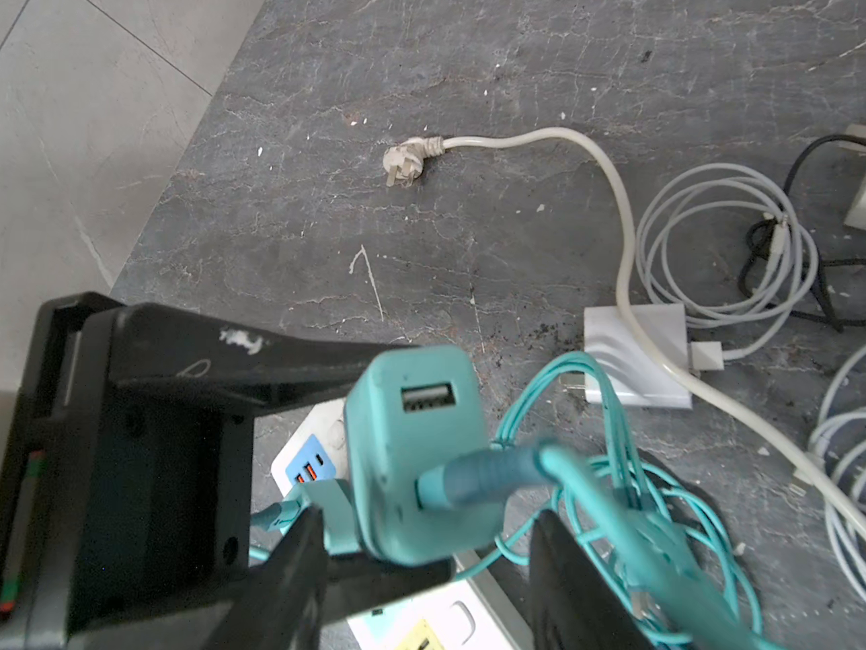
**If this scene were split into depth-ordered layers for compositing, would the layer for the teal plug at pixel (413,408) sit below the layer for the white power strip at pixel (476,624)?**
No

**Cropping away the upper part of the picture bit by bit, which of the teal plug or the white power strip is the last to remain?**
The white power strip

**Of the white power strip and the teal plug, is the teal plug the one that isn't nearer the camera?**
No

